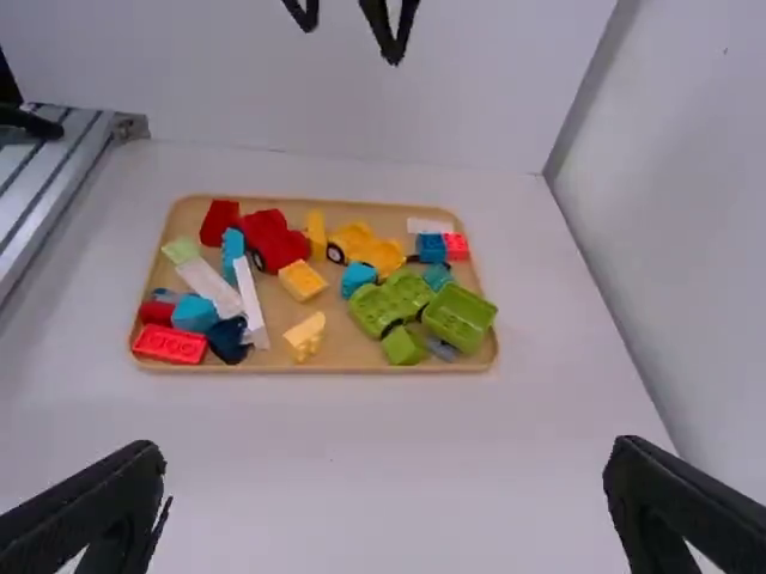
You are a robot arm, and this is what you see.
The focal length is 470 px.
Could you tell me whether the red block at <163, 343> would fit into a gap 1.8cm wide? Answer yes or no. no
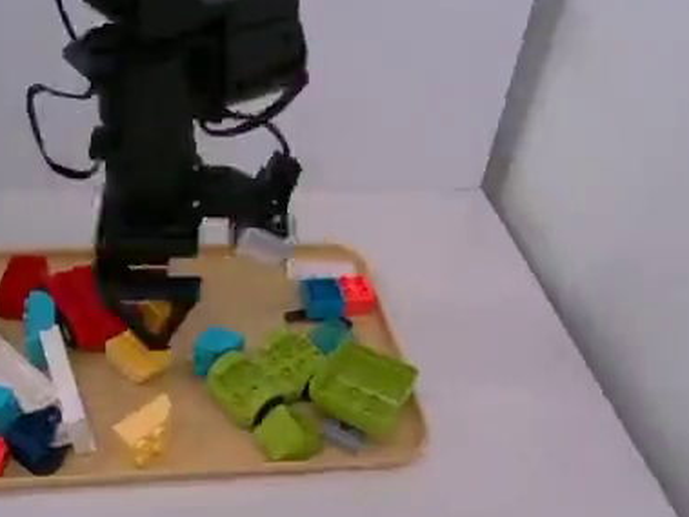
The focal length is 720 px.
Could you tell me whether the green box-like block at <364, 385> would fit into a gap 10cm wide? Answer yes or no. yes
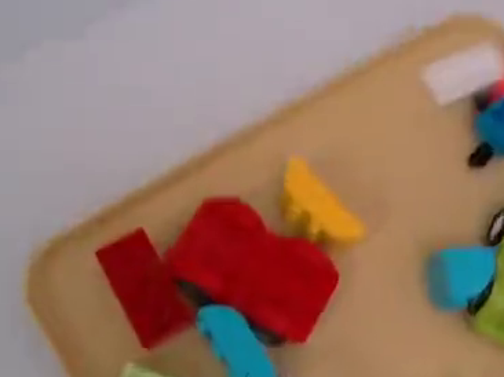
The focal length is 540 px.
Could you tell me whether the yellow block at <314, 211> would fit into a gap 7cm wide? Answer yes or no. yes
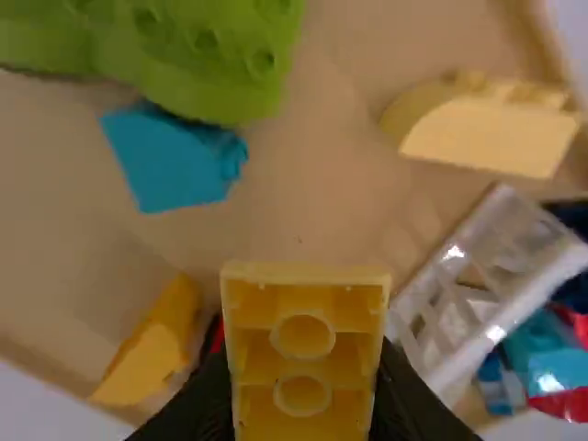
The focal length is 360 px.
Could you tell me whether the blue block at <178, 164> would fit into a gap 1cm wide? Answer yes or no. no
